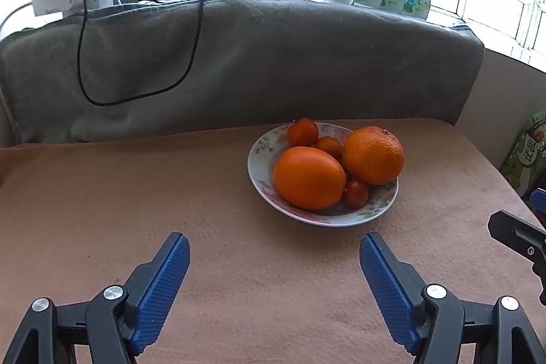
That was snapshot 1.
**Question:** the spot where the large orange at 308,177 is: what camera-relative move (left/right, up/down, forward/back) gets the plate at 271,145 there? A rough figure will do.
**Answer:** right 1 inch / down 1 inch / back 4 inches

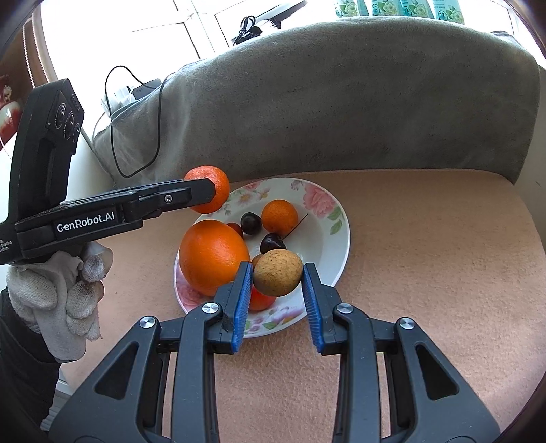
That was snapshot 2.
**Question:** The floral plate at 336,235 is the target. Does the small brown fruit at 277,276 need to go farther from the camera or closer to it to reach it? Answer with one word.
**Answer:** farther

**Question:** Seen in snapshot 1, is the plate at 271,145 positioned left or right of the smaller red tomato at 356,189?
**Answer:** left

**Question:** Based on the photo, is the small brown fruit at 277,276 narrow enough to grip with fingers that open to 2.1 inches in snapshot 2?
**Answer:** yep

